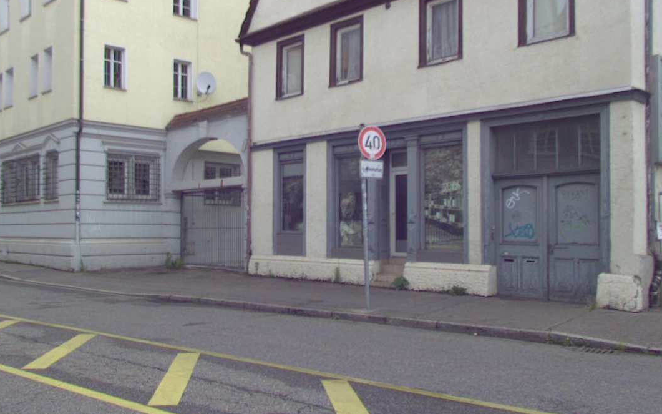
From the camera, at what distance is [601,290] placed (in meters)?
11.2

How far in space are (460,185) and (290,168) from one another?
510 cm

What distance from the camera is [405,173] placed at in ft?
48.5

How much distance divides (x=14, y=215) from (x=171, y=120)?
6857mm

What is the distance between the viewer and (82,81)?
60.4 ft

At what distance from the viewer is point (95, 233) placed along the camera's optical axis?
1889 cm

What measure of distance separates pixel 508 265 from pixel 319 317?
417 centimetres

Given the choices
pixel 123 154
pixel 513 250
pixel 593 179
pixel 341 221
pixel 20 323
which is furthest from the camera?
pixel 123 154

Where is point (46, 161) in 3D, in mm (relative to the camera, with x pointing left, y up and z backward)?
(9412, 1472, -19889)

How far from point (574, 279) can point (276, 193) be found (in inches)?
315

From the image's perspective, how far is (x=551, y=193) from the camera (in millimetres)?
12091

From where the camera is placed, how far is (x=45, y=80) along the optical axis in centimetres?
1996

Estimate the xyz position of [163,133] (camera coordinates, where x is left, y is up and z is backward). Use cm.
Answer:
(568, 240, -2064)

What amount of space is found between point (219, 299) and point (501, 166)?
644cm

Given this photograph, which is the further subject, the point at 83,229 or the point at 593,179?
the point at 83,229

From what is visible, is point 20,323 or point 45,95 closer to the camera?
point 20,323

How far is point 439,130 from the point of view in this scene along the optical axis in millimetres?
13515

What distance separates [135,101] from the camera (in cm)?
1981

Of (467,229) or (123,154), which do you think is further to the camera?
(123,154)

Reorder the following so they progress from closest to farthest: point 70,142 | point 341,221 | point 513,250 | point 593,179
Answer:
point 593,179
point 513,250
point 341,221
point 70,142

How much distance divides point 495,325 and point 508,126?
15.3 ft

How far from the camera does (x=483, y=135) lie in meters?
12.8

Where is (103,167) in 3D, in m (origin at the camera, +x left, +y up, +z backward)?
(7.18, 1.20, -19.14)
